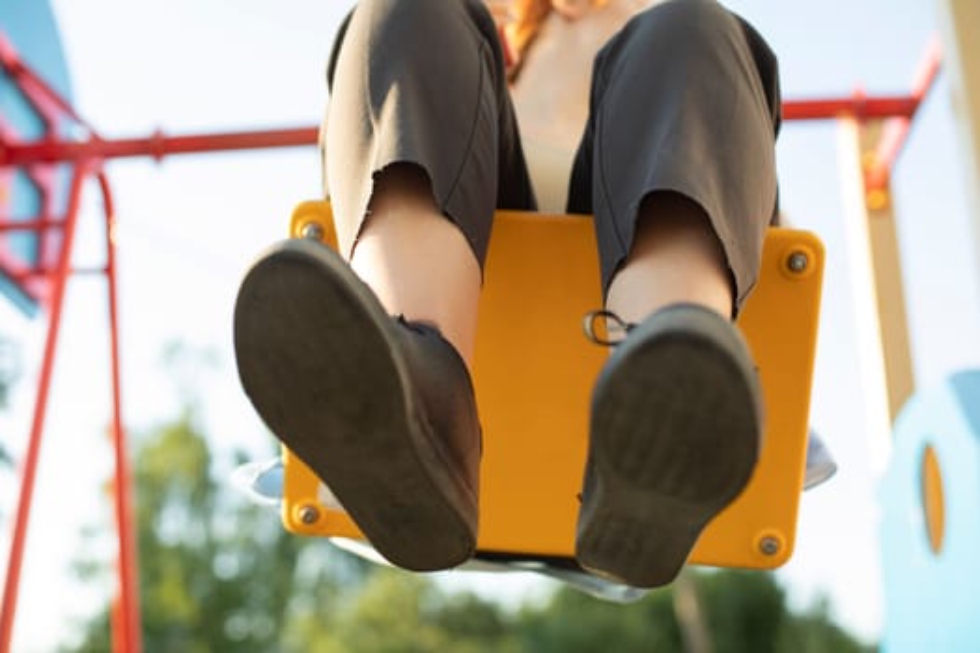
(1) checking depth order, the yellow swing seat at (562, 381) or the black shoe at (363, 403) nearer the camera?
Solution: black shoe
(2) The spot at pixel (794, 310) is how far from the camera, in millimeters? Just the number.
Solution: 1740
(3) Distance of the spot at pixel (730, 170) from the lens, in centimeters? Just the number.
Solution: 147.3
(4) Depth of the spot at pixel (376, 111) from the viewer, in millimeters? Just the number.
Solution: 1533
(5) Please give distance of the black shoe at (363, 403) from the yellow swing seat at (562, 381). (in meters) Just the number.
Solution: 0.472
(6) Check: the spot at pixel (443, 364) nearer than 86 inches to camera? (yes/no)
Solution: yes
